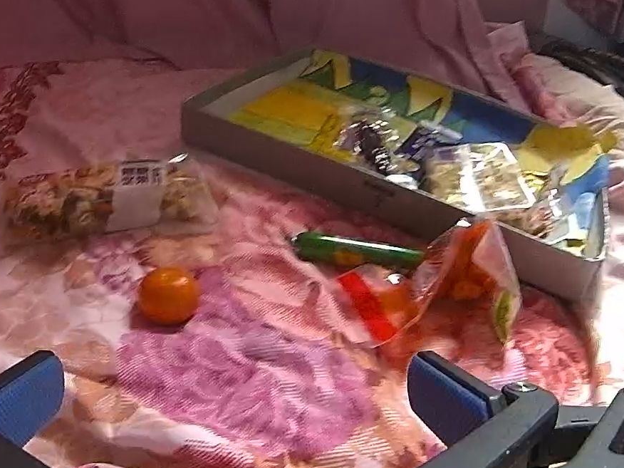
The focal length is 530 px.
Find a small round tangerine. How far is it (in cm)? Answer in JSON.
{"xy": [167, 296], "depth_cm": 28.2}
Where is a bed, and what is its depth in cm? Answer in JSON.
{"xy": [271, 377], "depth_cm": 25.9}
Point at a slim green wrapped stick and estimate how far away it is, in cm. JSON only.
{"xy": [354, 250], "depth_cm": 33.5}
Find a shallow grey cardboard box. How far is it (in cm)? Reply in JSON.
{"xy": [271, 146], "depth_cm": 40.3}
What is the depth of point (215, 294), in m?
0.305
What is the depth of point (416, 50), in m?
0.686
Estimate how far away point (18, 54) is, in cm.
59.0
